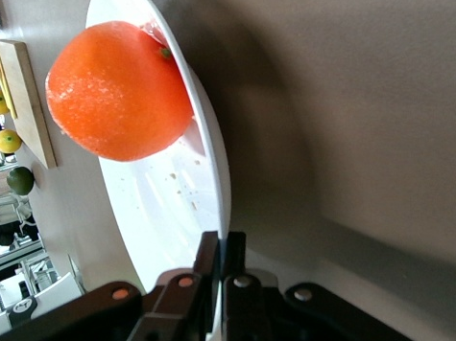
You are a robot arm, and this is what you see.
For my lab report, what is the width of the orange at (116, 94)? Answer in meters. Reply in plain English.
Close to 0.072 meters.
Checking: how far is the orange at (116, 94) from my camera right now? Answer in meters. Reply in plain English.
0.176 meters or so.
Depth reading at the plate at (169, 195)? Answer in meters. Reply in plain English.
About 0.259 meters.
